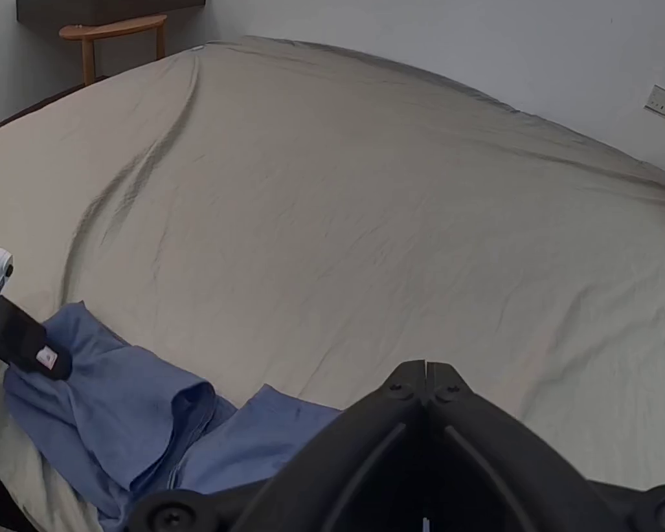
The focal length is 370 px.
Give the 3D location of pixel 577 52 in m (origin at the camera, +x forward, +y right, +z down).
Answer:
(0.919, 0.818, -0.733)

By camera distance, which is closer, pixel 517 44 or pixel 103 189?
pixel 103 189

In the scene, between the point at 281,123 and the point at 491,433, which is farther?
the point at 281,123

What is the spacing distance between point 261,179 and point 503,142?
2.184 feet

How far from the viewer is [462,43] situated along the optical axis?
109.0cm

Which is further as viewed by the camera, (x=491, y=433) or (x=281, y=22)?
(x=281, y=22)

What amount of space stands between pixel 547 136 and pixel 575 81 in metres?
0.288

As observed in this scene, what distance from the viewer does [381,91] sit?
40.47 inches

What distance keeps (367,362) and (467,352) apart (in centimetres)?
12.1

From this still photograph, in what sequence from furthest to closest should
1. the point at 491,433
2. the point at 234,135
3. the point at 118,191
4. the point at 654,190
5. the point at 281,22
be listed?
the point at 281,22 > the point at 654,190 > the point at 234,135 > the point at 118,191 > the point at 491,433

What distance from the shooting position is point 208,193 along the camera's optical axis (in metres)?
0.581

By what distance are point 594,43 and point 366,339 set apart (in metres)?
1.263

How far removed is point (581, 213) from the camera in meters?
0.665

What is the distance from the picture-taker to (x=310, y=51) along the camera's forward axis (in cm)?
128.9

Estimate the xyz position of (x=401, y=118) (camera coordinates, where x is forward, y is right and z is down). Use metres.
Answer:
(0.890, 0.169, -0.381)

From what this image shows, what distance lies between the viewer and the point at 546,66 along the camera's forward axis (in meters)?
1.006

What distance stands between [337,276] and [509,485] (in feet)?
1.414

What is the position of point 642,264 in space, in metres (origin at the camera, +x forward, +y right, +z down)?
(0.556, 0.610, 0.018)

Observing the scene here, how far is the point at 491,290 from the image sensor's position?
0.490 m

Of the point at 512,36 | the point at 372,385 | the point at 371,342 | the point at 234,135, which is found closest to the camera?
the point at 372,385

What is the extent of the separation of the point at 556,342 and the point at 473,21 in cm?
114.8

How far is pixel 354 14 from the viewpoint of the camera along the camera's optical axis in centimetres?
118.9

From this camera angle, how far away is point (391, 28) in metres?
1.165
